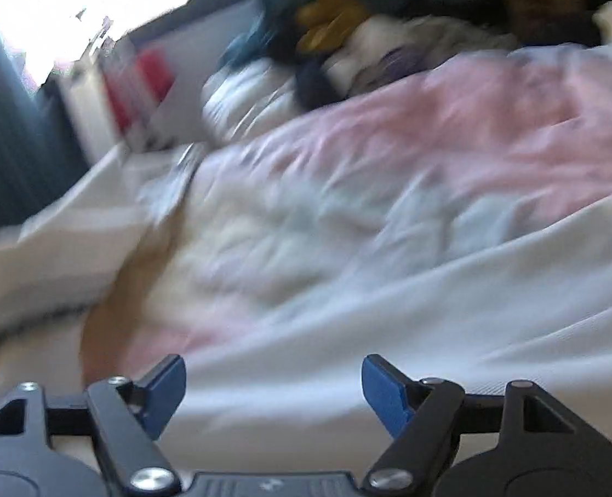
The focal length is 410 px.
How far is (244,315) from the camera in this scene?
0.29 meters

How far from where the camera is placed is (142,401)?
9.4 centimetres

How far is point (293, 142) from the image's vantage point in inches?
17.24

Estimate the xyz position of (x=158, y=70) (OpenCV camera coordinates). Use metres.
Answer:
(-0.526, -0.661, 1.331)

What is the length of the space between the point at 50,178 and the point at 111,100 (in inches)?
22.04

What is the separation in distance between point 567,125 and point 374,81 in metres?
0.68

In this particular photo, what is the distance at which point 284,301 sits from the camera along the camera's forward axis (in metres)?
0.29

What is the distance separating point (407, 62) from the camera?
90.4cm

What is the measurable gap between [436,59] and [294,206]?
0.78m

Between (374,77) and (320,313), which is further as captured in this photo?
(374,77)

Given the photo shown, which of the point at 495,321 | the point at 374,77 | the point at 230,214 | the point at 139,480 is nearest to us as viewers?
the point at 139,480

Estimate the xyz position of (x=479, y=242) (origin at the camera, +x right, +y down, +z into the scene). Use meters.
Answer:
(0.124, -0.005, 0.273)

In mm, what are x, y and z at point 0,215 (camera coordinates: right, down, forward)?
(-1374, -170, 1474)

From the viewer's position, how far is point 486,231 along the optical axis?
0.914 feet

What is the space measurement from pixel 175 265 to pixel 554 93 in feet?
1.45

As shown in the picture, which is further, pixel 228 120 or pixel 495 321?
pixel 228 120

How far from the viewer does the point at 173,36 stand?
52.26 inches

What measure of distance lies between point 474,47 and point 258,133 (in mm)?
622

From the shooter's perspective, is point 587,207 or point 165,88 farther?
point 165,88

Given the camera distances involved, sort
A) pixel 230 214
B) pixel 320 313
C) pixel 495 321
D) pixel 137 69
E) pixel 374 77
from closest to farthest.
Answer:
pixel 495 321
pixel 320 313
pixel 230 214
pixel 374 77
pixel 137 69

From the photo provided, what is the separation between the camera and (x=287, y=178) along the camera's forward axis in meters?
0.39

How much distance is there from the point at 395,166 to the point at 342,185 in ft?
0.17

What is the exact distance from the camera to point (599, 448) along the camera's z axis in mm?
55
